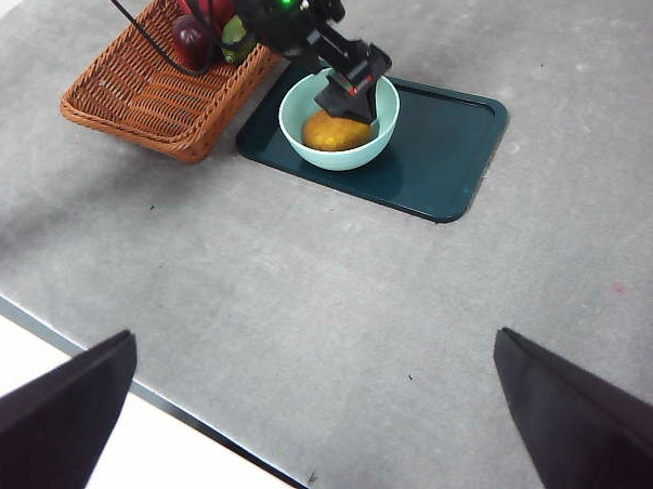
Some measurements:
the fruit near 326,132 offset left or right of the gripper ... Right by 1 centimetre.
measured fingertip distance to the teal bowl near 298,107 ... 41 centimetres.
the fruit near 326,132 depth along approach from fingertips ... 38 centimetres.
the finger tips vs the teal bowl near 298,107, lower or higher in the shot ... Lower.
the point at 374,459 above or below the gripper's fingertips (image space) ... Below.
